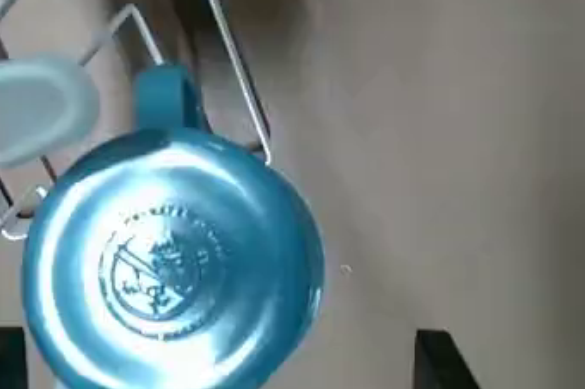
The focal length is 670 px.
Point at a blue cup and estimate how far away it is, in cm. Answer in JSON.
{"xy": [174, 260], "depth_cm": 14.8}
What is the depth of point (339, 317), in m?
0.35
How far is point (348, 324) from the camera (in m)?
0.35
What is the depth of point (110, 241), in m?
0.15
